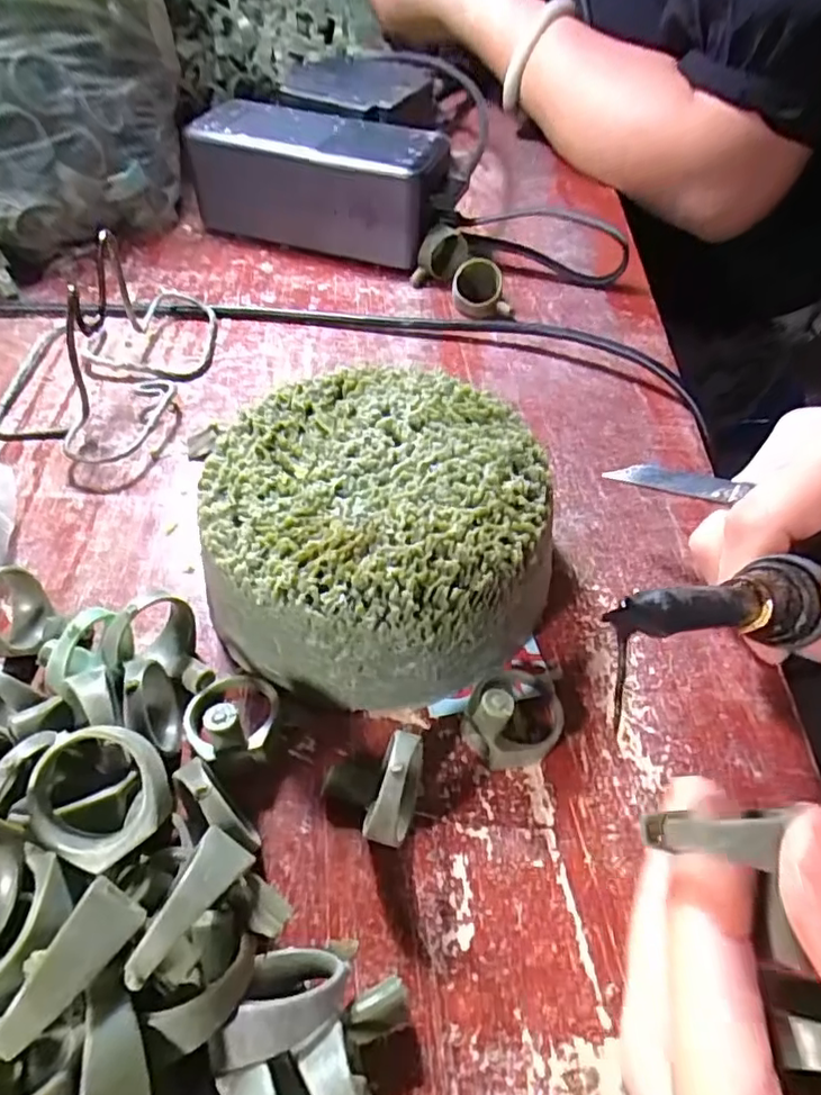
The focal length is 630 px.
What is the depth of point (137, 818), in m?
0.13
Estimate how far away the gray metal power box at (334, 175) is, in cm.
33.5
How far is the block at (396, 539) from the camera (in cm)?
19.3
